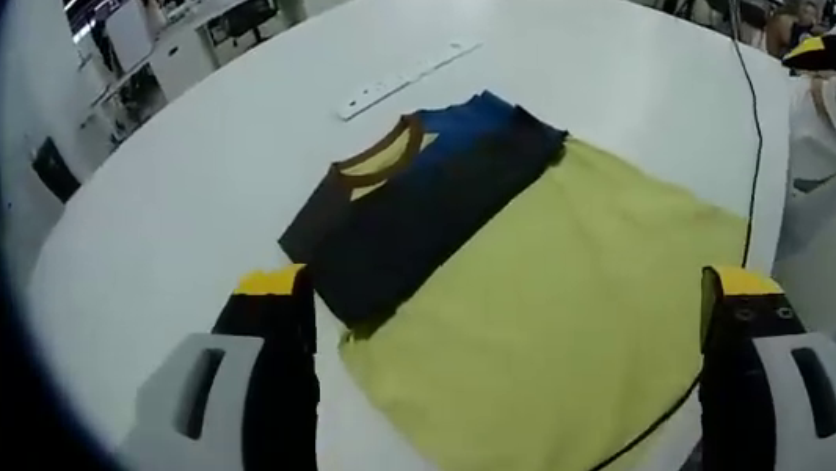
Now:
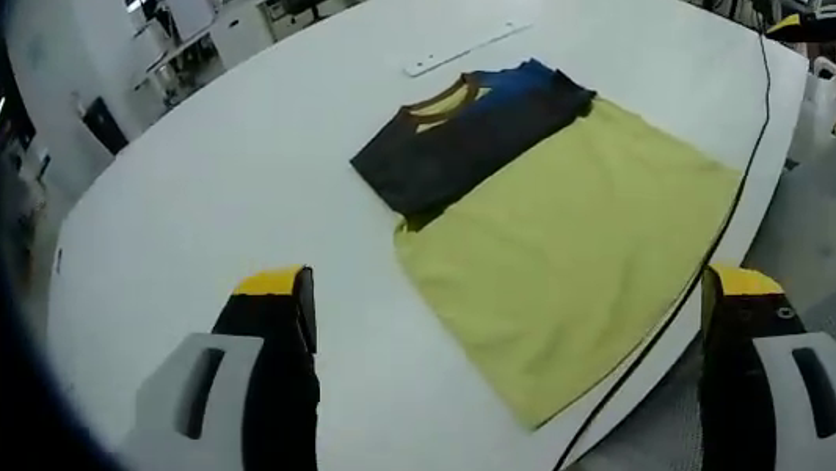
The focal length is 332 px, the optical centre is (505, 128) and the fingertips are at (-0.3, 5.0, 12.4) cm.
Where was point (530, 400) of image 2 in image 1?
out of view
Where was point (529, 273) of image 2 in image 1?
[512, 386]
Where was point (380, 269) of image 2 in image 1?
[333, 386]
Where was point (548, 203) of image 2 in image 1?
[524, 291]
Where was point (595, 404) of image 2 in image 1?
out of view
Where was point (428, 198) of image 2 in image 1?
[374, 295]
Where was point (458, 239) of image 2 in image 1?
[419, 347]
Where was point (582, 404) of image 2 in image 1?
out of view
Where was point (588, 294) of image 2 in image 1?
[587, 400]
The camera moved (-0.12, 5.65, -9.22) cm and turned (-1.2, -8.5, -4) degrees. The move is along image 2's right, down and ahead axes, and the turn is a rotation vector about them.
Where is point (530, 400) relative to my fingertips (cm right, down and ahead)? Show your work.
Match in image 1: out of view, so can't triangulate
Depth ~ 20.0 cm
Right of the camera ~ 2.1 cm
Down from the camera ~ 21.9 cm
Offset = (right, down, depth) - fingertips = (2.1, 21.9, 20.0) - (-0.3, 5.0, 12.4) = (2.4, 16.9, 7.6) cm
Is that point where the fingertips would close? no
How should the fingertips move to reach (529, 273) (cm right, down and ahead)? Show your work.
Match in image 1: (512, 386)
Lens distortion: too large to triangulate
Depth ~ 29.4 cm
Right of the camera ~ 2.3 cm
Down from the camera ~ 13.8 cm
Offset = (right, down, depth) - fingertips = (2.3, 13.8, 29.4) - (-0.3, 5.0, 12.4) = (2.6, 8.8, 17.0) cm
Is that point where the fingertips would close? no
